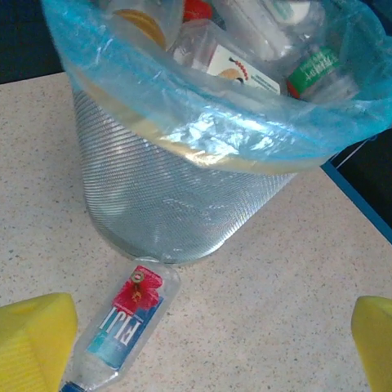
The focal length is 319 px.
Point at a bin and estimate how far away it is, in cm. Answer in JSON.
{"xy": [167, 204], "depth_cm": 26.2}
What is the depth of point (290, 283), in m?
0.449
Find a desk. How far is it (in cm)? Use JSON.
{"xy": [298, 277], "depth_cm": 45.7}
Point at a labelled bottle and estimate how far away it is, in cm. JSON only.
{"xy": [128, 322], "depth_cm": 30.6}
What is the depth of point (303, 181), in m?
0.564
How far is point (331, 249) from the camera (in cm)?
50.4
